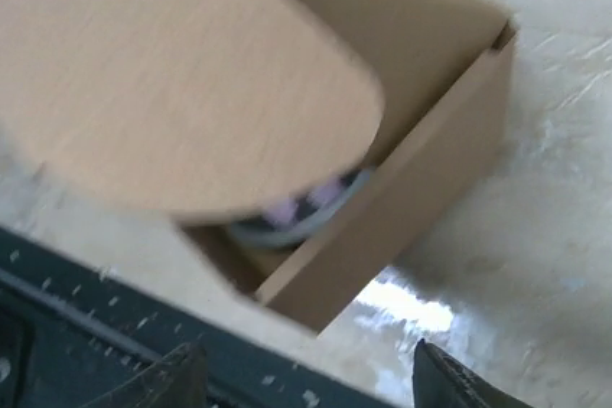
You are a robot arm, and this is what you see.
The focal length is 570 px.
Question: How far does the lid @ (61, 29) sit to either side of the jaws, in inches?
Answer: left: 1.5

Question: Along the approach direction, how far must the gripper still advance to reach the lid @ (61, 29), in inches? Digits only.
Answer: 0.3

